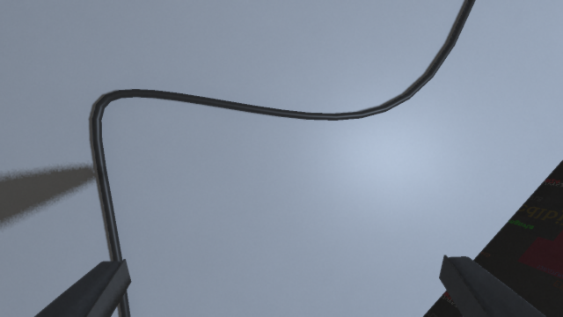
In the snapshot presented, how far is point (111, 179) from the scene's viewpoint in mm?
243

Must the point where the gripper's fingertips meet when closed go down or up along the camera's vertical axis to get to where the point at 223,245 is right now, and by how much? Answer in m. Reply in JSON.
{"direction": "down", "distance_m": 0.041}

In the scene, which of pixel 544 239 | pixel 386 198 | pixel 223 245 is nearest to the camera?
pixel 223 245

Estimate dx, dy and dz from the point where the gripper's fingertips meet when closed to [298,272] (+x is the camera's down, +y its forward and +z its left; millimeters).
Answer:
(71, 193, -14)

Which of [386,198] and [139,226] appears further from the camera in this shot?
[386,198]

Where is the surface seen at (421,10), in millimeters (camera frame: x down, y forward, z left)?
(-137, 293, -130)

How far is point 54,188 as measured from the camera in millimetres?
234

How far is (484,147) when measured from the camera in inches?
12.57

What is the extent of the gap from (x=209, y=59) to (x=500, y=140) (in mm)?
295

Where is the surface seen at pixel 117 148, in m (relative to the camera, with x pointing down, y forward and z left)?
(-0.008, 0.242, 0.126)

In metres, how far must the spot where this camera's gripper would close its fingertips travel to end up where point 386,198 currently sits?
0.230

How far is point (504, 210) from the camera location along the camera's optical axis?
330 millimetres

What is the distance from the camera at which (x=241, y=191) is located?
266 mm

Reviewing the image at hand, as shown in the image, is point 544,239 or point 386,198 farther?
point 544,239

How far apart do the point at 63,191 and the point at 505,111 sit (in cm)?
40.6

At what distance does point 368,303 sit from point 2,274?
11.77 inches

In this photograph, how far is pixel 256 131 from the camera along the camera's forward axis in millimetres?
266

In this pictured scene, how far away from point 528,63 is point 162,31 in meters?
0.354

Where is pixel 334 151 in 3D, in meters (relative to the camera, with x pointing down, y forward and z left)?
(-0.007, 0.283, -0.048)

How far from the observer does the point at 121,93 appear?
0.770 ft

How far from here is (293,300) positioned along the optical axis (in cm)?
28.3

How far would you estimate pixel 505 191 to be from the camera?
32.9 centimetres

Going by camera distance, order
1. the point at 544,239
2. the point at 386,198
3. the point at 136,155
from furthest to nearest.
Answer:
the point at 544,239 → the point at 386,198 → the point at 136,155

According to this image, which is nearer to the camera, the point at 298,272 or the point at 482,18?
the point at 298,272

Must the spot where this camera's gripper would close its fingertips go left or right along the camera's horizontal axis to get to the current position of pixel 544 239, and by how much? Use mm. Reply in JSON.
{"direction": "right", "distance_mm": 478}

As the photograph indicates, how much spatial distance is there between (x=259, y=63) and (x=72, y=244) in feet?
0.660

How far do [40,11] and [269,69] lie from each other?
0.168 metres
